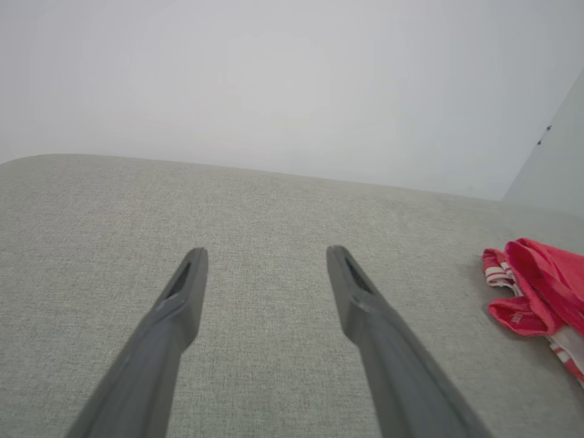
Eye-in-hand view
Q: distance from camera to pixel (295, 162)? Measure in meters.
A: 0.655
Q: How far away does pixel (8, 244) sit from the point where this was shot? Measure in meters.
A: 0.252
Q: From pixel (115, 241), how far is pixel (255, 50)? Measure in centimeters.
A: 41.8
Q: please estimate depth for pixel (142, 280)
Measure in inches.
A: 9.5
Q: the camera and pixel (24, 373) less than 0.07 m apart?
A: no
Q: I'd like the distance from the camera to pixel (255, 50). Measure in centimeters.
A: 52.0
